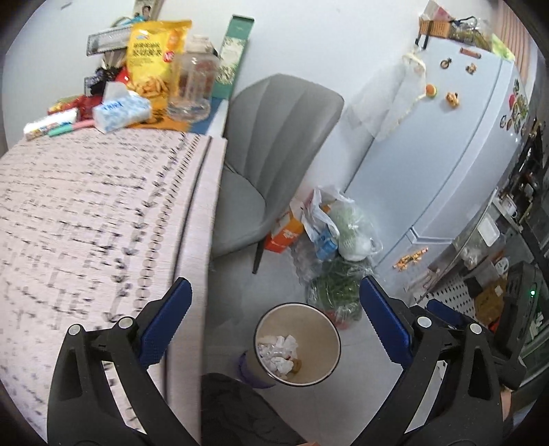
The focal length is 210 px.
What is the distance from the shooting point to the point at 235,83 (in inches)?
28.85

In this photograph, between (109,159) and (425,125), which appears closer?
(109,159)

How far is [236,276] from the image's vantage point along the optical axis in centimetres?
102.4

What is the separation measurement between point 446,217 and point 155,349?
0.941 metres

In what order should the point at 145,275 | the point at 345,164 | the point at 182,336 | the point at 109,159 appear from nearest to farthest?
the point at 182,336 < the point at 145,275 < the point at 109,159 < the point at 345,164

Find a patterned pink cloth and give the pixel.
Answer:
[85,213]

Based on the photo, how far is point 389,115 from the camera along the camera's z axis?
78.5 cm

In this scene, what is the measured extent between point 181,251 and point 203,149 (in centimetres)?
24.1

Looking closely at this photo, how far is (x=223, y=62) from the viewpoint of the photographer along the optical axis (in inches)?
23.77

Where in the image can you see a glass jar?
(193,85)

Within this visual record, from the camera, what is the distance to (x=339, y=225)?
0.899 m

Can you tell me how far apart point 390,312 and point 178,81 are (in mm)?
564

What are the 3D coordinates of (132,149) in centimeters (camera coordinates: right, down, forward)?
(-26.7, -13.3, 31.6)

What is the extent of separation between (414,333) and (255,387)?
0.872m

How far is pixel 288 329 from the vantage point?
2.114 feet

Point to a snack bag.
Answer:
(154, 58)

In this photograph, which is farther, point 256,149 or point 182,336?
point 256,149

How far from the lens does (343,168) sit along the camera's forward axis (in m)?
1.101

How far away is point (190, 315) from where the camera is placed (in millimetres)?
172

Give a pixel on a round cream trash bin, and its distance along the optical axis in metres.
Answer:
(327,327), 0.543 metres

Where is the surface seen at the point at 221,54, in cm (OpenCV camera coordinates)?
(-19.4, -60.6, 57.9)
